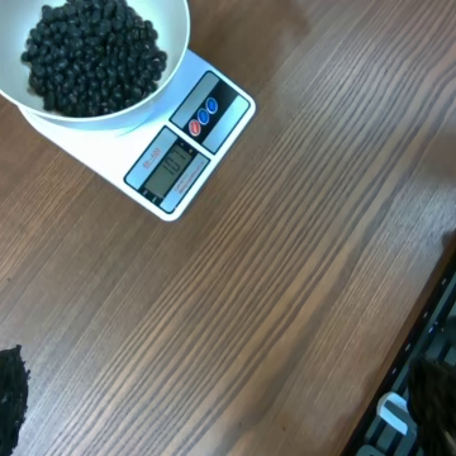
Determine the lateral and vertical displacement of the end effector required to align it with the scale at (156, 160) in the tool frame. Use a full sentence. To center the scale at (156, 160) on the tool axis, the gripper moves 65 mm left and 38 mm down.
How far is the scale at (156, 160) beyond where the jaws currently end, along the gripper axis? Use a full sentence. The fingertips would come level with the scale at (156, 160) after a forward move of 301 mm.
